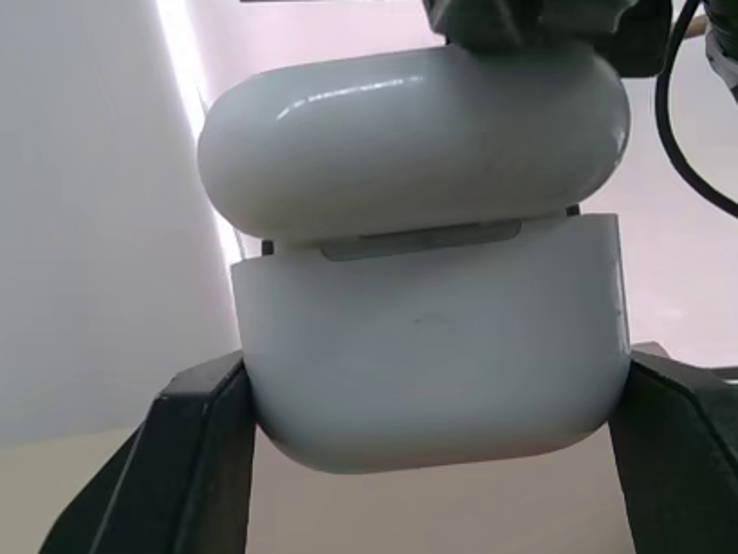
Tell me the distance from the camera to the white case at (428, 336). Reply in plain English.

Seen from the camera, the white case at (428, 336) lies at a depth of 3.4 inches.

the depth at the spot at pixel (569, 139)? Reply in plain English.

Looking through the camera, the spot at pixel (569, 139) is about 3.1 inches away.

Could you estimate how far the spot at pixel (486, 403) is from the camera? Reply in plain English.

The z-distance from the camera to the spot at pixel (486, 403) is 3.4 inches.

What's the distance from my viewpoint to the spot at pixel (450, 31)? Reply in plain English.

The range from the camera to the spot at pixel (450, 31) is 2.9 inches.

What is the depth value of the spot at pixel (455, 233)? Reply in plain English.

The spot at pixel (455, 233) sits 3.4 inches from the camera.

